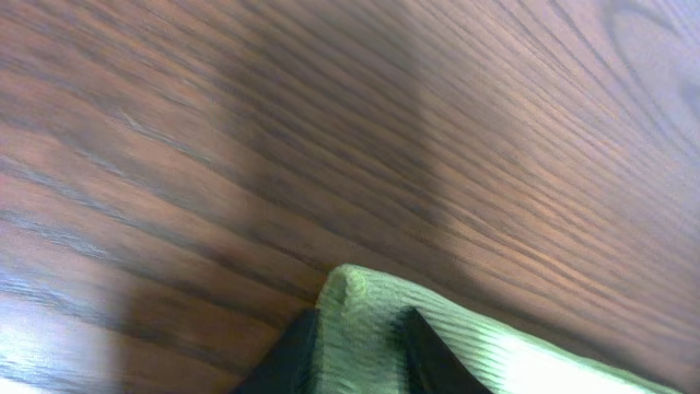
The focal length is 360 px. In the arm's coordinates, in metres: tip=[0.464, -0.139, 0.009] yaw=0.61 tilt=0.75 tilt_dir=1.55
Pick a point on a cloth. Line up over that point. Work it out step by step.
Cloth: at (518, 364)
Going straight down, the gripper lands at: (333, 316)
Gap right in the picture ≈ 0.077 m
Gap up in the picture ≈ -0.024 m
Picture right, in the arm's axes = (cos(yaw), sin(yaw)) = (cos(0.61), sin(0.61)) = (0.820, 0.573)
Picture up, in the arm's axes = (-sin(yaw), cos(yaw)) = (-0.573, 0.820)
Move = gap right × picture right + gap up × picture up = 0.077 × (0.820, 0.573) + (-0.024) × (-0.573, 0.820) = (0.077, 0.024) m
Goal = tip + move = (0.464, -0.139) + (0.077, 0.024) = (0.541, -0.115) m
Distance to move = √(0.077² + 0.024²) = 0.081 m
Lined up to begin with (within 0.02 m)? 0.081 ≥ 0.02, so no
